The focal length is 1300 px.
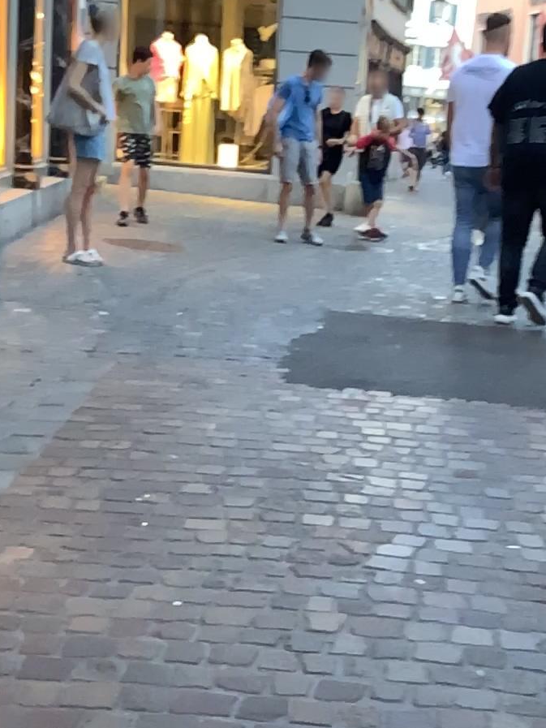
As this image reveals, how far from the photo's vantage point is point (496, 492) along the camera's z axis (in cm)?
417

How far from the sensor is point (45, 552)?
343 centimetres

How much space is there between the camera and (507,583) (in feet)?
11.1

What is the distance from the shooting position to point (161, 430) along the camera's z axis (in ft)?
15.3

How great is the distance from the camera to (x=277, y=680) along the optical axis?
2.73m

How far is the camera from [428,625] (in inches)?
120
